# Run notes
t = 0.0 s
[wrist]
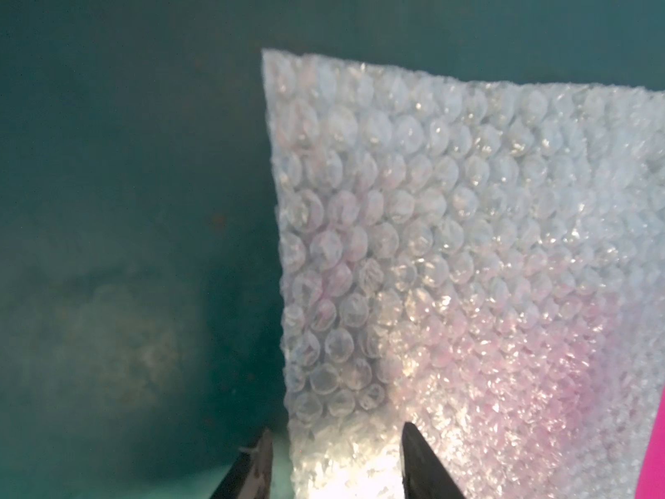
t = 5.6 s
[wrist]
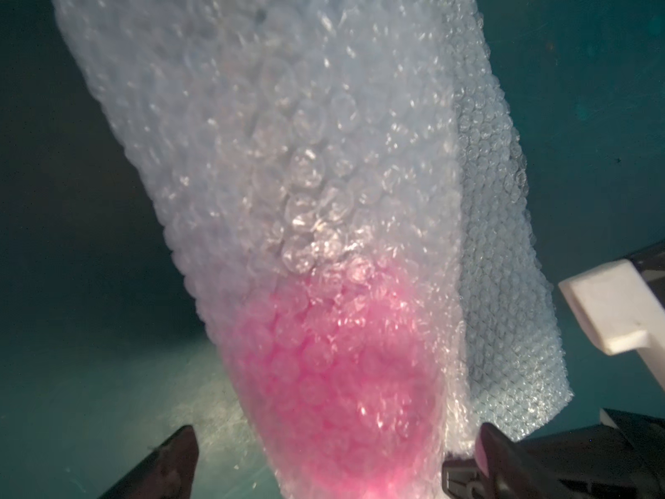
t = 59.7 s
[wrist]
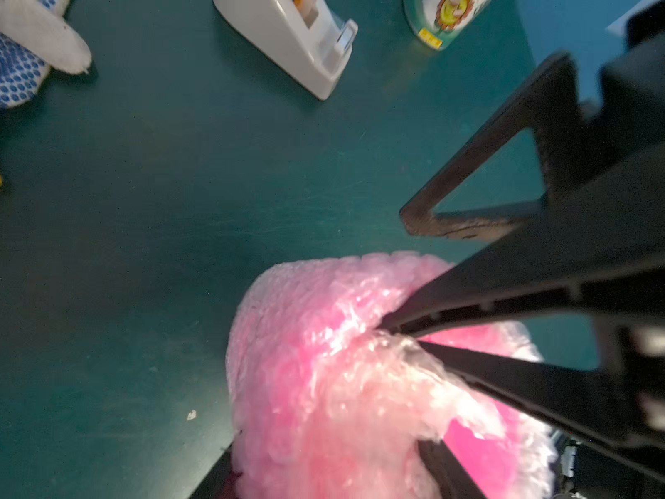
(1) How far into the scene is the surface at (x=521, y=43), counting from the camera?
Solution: 16.6 inches
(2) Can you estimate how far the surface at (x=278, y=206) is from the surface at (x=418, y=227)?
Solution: 5.4 inches
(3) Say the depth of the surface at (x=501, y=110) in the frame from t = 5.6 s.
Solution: 7.6 inches
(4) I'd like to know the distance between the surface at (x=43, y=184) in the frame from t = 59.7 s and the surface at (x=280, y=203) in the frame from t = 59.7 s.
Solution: 5.8 inches
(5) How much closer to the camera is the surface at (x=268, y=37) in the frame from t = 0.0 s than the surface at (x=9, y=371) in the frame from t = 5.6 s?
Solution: 2.3 inches
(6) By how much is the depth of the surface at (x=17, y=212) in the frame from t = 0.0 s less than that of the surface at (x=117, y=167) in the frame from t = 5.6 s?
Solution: 2.8 inches
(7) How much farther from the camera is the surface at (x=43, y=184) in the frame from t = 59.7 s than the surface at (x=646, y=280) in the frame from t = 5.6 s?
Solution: 2.9 inches
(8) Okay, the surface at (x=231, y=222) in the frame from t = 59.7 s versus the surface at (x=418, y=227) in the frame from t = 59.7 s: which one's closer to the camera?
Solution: the surface at (x=418, y=227) in the frame from t = 59.7 s
